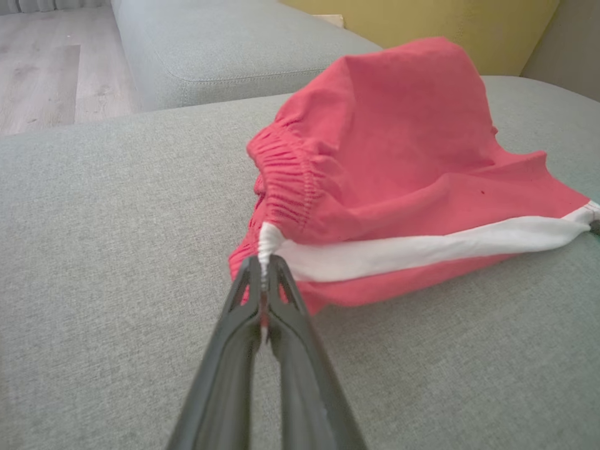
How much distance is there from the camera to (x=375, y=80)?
0.181 metres

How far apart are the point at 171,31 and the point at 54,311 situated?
0.765 meters

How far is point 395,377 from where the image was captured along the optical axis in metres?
0.157

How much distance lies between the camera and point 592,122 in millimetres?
440

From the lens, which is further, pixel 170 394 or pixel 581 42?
pixel 581 42

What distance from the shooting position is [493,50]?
2.431 ft

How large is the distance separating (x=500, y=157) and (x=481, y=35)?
592mm

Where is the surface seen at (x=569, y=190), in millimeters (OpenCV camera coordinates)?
(235, -30, 288)

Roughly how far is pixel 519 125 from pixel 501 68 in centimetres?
53.5

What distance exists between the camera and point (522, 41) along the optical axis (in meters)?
0.764

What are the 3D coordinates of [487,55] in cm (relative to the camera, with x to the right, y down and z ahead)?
(42.3, -38.4, 74.2)

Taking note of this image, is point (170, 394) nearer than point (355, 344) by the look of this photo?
Yes

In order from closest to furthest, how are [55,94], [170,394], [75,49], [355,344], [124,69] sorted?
[170,394], [355,344], [55,94], [124,69], [75,49]

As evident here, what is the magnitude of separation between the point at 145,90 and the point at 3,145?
533 mm

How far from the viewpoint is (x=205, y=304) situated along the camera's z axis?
6.49 inches

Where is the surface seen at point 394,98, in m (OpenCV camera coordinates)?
(0.056, -0.076, 0.194)

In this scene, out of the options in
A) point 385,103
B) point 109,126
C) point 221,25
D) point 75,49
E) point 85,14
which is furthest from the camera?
point 85,14

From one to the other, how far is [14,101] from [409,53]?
1.651 meters

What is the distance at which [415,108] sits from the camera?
20.6 cm

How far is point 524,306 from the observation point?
0.200 m

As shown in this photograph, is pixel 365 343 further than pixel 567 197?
No

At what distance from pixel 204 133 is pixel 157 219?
0.131 metres

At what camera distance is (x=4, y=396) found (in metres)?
0.117
